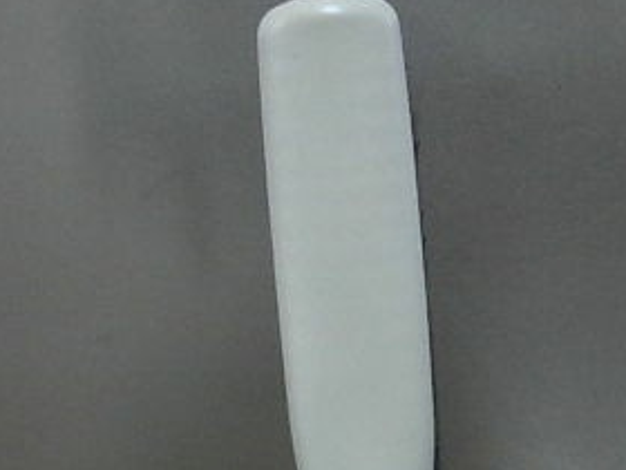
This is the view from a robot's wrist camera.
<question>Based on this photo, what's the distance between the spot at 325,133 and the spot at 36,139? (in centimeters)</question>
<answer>Looks like 11.4 cm.</answer>
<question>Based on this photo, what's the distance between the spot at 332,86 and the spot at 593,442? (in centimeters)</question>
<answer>Looks like 14.1 cm.</answer>
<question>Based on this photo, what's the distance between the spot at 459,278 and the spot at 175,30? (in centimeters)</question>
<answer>Looks like 12.2 cm.</answer>
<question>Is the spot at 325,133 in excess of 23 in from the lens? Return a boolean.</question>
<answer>False</answer>
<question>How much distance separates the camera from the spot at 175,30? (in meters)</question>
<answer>It's roughly 0.336 m from the lens.</answer>
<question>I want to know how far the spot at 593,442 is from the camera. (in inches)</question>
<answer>The camera is 12.7 in from the spot at 593,442.</answer>
